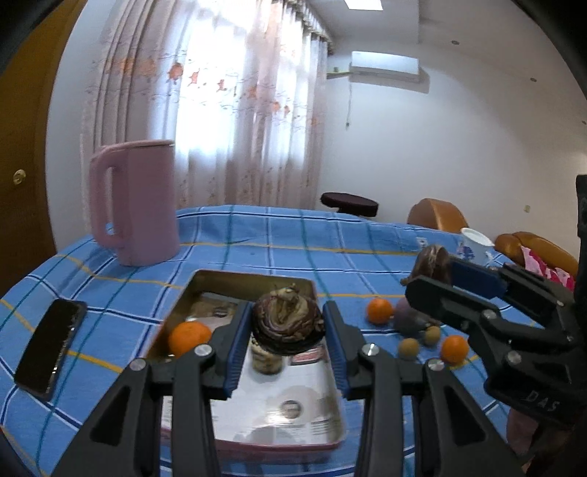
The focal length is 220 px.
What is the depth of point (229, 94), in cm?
110.0
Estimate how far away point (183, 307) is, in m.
0.22
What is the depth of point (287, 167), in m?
2.01
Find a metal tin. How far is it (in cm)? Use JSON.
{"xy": [235, 281], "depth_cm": 27.1}
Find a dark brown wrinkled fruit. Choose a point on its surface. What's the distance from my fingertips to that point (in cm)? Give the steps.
Where the fingertips would meet: pixel (286, 309), depth ≈ 13.1 cm
Dark brown wrinkled fruit: pixel (287, 323), depth ≈ 10.4 cm
Ahead = object depth - fingertip depth = 10.4 - 13.1 = -2.7 cm
Right of the fingertips ≈ 0.0 cm
Down from the fingertips ≈ 0.0 cm
Straight-line distance = √(ahead² + right² + down²) = √((-2.7)² + 0.0² + 0.0²) = 2.7 cm
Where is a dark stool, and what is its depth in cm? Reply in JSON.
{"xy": [349, 202], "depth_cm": 206.5}
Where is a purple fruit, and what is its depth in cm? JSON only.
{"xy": [407, 319], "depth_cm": 23.3}
